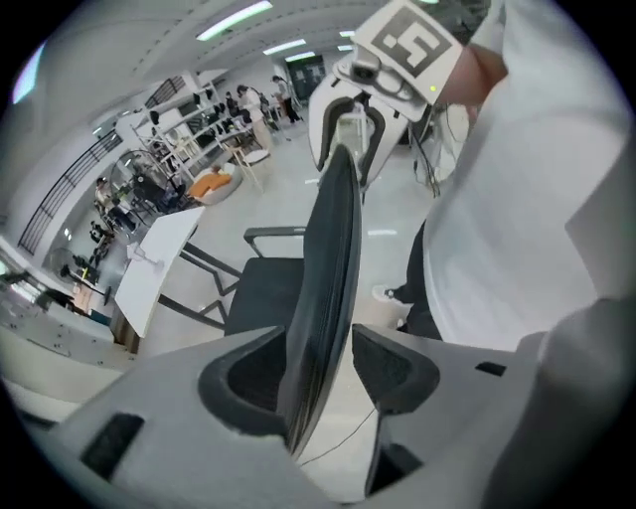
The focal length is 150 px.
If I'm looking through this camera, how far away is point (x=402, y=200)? 1.52 m
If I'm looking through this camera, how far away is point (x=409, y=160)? 1.93 m
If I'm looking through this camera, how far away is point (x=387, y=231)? 1.34 m
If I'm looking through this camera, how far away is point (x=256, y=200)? 1.94 m
